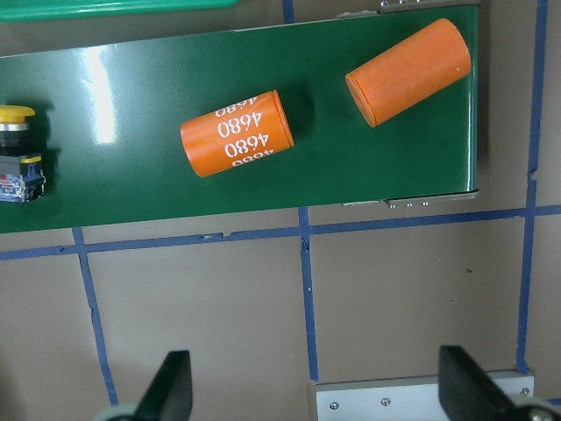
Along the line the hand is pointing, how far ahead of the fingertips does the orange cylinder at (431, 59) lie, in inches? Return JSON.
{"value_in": 6.4}
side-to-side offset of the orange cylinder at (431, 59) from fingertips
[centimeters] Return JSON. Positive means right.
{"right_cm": 9.9}
